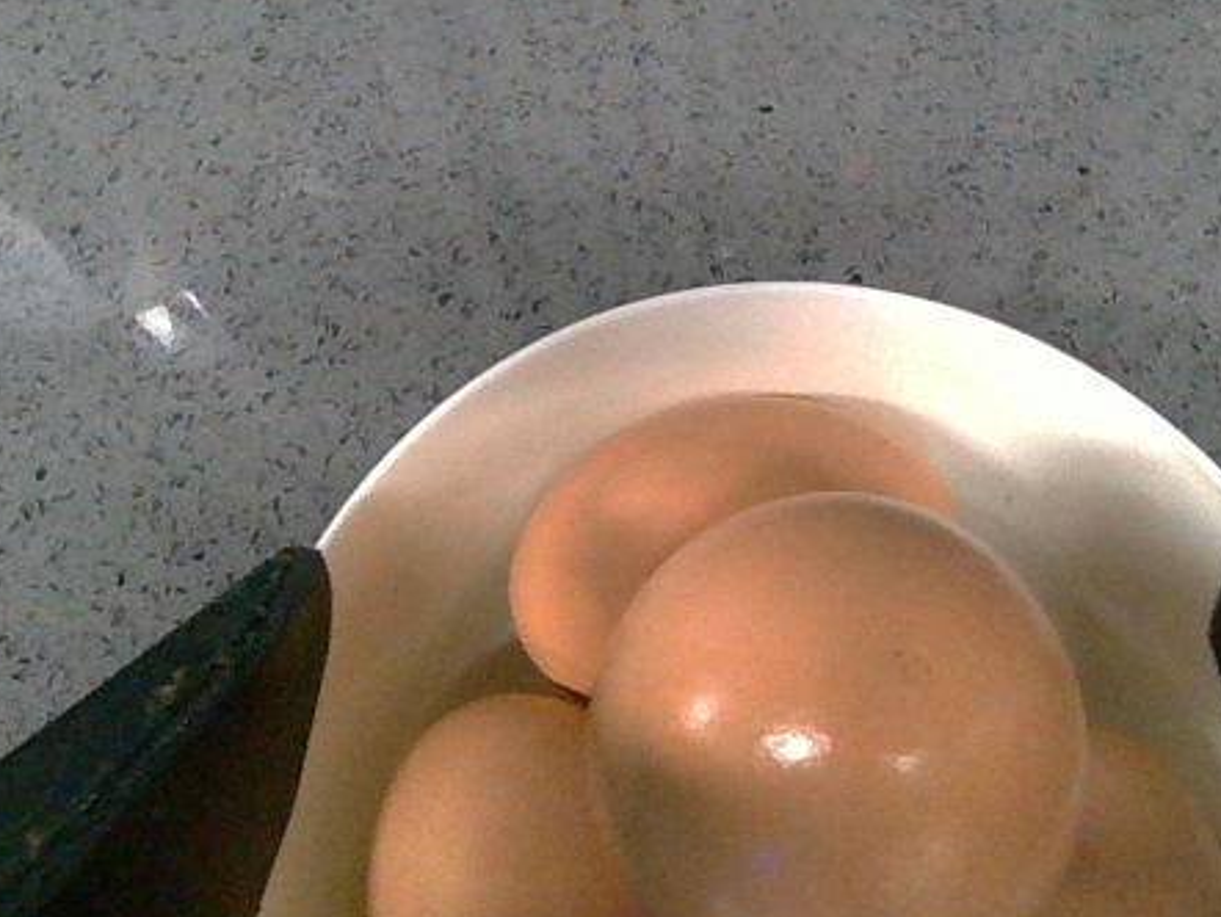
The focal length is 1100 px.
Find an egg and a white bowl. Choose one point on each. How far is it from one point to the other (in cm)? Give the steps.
Egg: pixel (838, 727), depth ≈ 8.1 cm
White bowl: pixel (1114, 517), depth ≈ 13.0 cm
Offset across the image ≈ 4.1 cm
Depth offset = 13.0 - 8.1 = 4.9 cm
Total distance = sqrt(offset across the image^2 + depth offset^2) = sqrt(4.1^2 + 4.9^2) = 6.4 cm
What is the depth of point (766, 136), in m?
0.21
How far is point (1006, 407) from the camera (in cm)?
13.3
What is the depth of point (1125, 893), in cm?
10.5
